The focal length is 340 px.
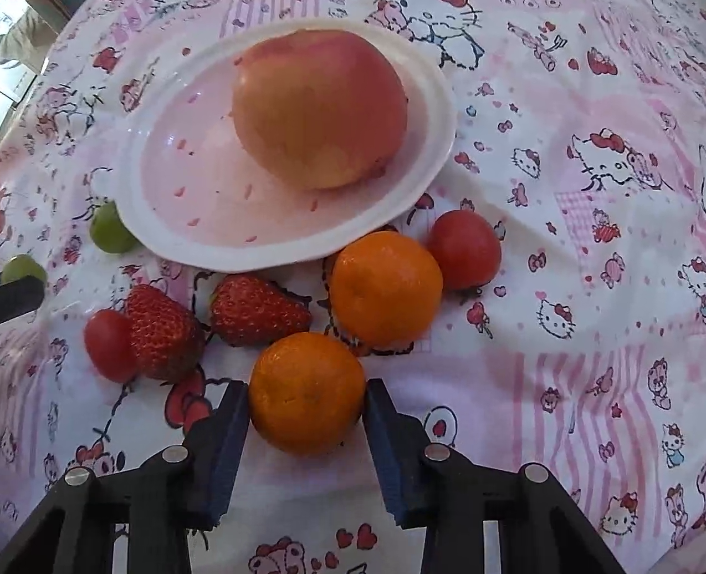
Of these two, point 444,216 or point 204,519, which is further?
point 444,216

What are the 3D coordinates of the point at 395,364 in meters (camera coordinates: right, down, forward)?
(0.018, 0.031, 0.138)

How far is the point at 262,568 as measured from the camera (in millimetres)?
104

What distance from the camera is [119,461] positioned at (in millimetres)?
121

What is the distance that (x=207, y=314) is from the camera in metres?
0.149

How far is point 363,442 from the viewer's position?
0.126 metres

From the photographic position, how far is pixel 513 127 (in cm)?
16.0

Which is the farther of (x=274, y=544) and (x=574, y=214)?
(x=574, y=214)

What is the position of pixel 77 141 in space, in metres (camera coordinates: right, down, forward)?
(-0.232, -0.133, 0.204)

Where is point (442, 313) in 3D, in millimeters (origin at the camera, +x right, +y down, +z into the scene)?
(37, 10, 138)

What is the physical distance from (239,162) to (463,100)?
13.8 cm

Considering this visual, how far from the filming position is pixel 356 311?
12.3 cm

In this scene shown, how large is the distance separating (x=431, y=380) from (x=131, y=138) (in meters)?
0.223

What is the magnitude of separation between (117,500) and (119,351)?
94 mm

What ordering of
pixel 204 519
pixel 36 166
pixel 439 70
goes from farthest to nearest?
pixel 36 166 > pixel 439 70 > pixel 204 519

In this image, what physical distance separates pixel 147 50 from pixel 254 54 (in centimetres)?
19.6

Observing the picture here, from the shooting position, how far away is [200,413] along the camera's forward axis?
0.440ft

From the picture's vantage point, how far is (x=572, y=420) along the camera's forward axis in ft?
0.384

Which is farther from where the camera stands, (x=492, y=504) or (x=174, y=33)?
(x=174, y=33)

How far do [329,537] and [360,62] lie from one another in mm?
193

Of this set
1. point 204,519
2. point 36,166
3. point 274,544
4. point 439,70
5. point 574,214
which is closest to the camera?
point 204,519

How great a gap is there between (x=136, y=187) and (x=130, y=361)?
101 millimetres

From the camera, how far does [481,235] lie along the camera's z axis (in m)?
0.132
